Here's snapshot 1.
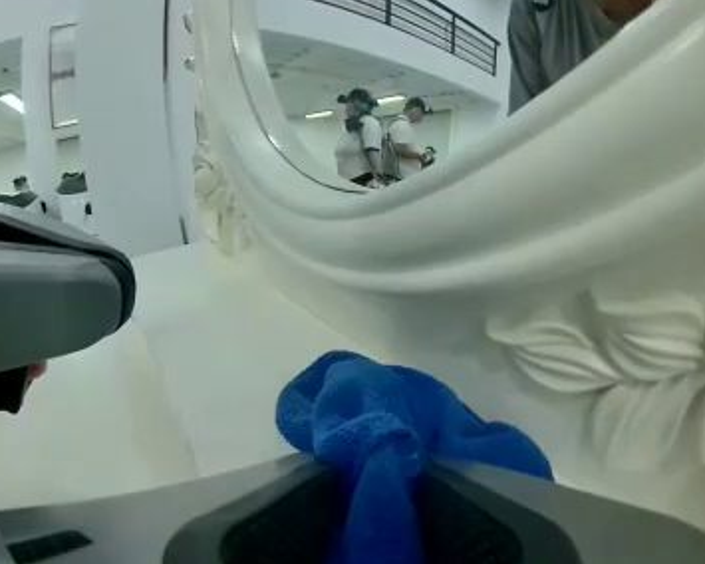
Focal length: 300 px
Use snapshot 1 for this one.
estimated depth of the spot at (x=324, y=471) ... 83 mm
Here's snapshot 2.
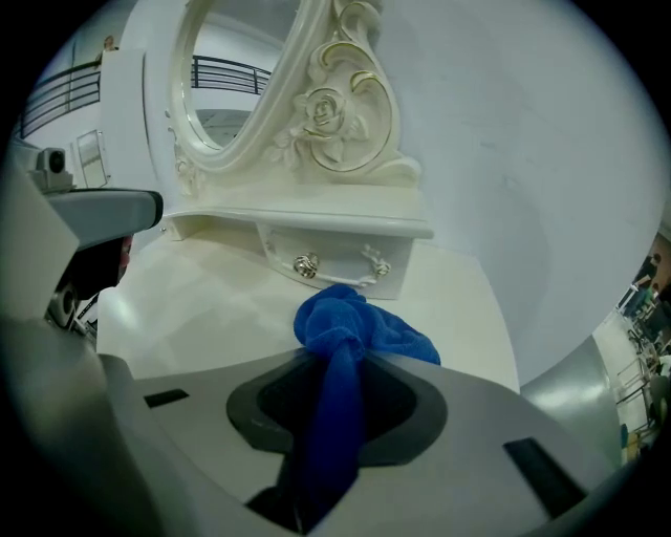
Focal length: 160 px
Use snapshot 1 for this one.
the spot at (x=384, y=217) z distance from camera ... 138 mm
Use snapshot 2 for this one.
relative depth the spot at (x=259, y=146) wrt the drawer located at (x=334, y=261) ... 74 mm
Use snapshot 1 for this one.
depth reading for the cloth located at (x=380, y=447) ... 85 mm
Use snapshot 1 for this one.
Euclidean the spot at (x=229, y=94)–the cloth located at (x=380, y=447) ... 301 mm
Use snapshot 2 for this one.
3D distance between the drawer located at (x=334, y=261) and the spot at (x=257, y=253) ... 170 mm
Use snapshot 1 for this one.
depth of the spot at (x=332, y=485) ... 84 mm
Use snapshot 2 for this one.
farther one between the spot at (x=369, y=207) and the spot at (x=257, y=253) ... the spot at (x=257, y=253)
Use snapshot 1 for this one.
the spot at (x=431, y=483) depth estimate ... 77 mm
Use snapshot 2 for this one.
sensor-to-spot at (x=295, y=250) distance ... 156 mm
